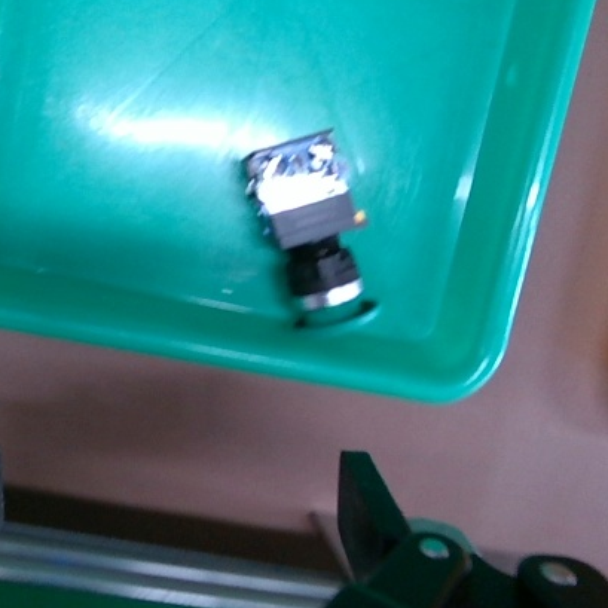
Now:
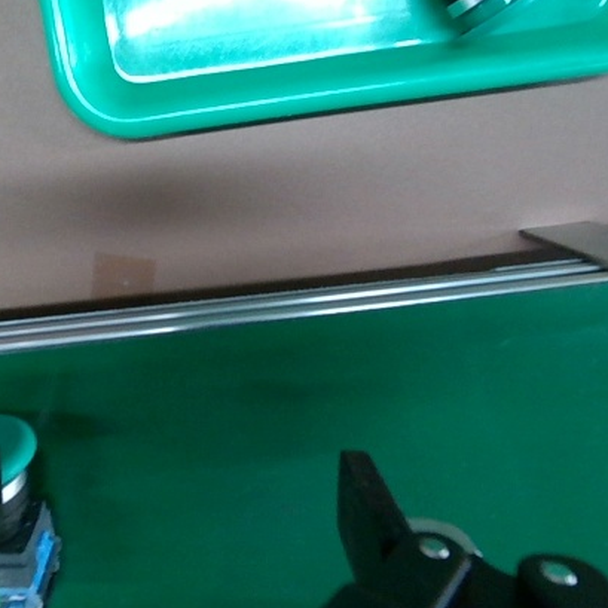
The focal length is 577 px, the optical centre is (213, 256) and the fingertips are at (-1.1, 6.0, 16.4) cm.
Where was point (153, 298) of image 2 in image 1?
out of view
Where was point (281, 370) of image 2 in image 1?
out of view
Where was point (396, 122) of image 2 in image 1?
[219, 382]
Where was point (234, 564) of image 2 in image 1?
out of view
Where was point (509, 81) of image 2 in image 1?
[328, 381]
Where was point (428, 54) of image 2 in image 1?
[265, 329]
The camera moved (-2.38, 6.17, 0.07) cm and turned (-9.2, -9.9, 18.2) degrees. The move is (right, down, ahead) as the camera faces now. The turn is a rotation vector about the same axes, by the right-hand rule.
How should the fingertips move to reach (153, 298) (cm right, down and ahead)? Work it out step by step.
In image 1: out of view, so can't triangulate
Depth ~ 27.7 cm
Right of the camera = (x - centre x) * depth / focal length = (153 - 213) * 27.7 / 577 = -2.9 cm
Down from the camera = (y - centre y) * depth / focal length = (298 - 256) * 27.7 / 577 = 2.0 cm
Offset = (right, down, depth) - fingertips = (-2.9, 2.0, 27.7) - (-1.1, 6.0, 16.4) = (-1.8, -4.0, 11.3) cm
Between the fingers? no
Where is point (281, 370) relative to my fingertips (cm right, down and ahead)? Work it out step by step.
In image 1: out of view, so can't triangulate
Depth ~ 20.8 cm
Right of the camera = (x - centre x) * depth / focal length = (281 - 213) * 20.8 / 577 = 2.5 cm
Down from the camera = (y - centre y) * depth / focal length = (370 - 256) * 20.8 / 577 = 4.1 cm
Offset = (right, down, depth) - fingertips = (2.5, 4.1, 20.8) - (-1.1, 6.0, 16.4) = (3.6, -1.9, 4.4) cm
Between the fingers? no
